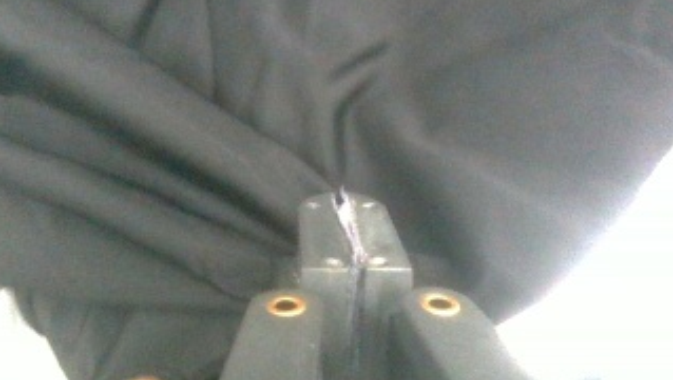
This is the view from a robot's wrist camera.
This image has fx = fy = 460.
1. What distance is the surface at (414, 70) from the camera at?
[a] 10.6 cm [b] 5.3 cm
[a] 10.6 cm
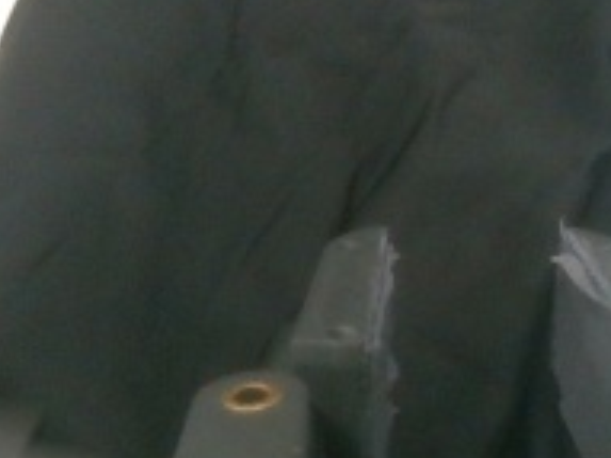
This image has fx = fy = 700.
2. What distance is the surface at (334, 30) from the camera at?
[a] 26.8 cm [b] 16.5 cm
[b] 16.5 cm
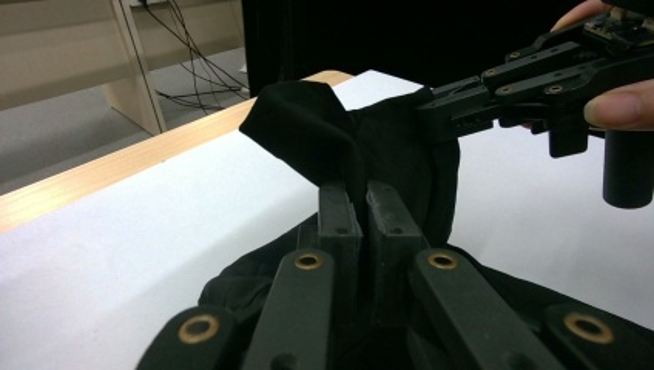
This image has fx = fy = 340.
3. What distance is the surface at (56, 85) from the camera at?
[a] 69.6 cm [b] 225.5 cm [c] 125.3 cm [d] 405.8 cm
[c] 125.3 cm
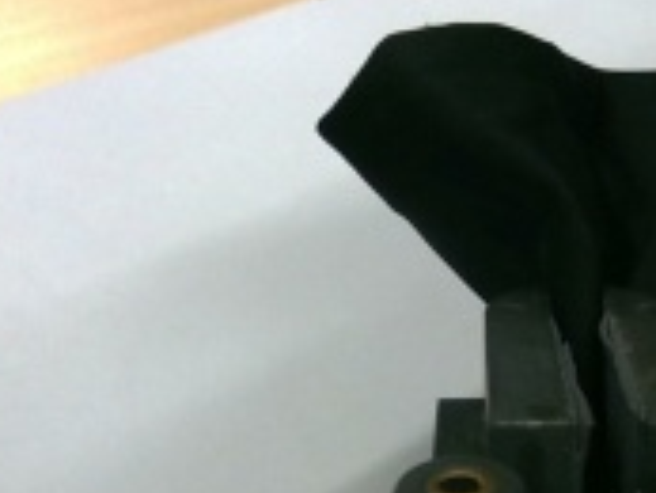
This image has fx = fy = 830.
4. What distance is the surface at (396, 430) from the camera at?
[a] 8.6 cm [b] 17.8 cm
[b] 17.8 cm
